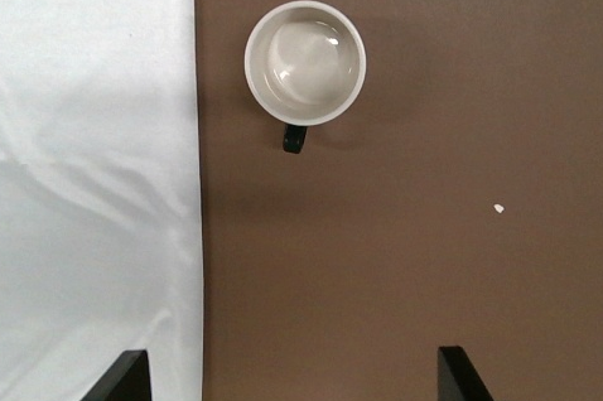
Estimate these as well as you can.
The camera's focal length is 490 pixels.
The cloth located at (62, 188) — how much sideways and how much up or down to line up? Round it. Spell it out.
Ten inches left, zero inches up.
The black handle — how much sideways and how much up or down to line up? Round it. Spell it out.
One inch left, three inches up.
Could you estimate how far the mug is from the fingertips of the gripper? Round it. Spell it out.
Fourteen inches.
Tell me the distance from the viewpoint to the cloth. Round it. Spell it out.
Twenty inches.
